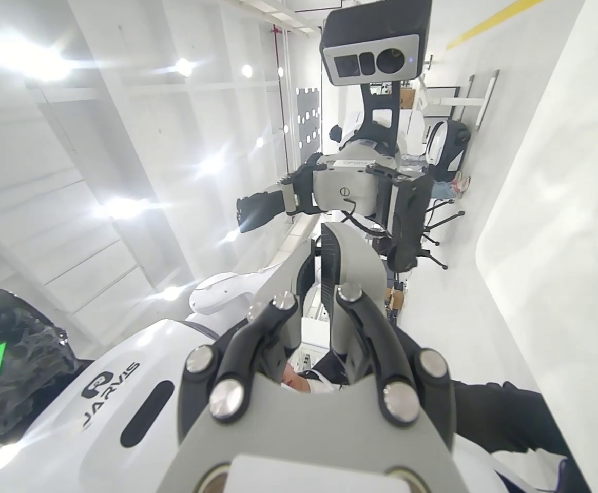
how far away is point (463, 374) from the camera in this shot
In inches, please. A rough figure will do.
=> approximately 74 in
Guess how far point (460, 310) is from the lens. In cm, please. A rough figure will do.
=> approximately 208 cm
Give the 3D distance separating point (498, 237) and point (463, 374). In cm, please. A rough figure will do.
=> approximately 212 cm
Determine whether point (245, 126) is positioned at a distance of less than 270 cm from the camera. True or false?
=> false
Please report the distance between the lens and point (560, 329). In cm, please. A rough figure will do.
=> approximately 25 cm
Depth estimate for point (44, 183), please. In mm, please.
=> approximately 2544 mm
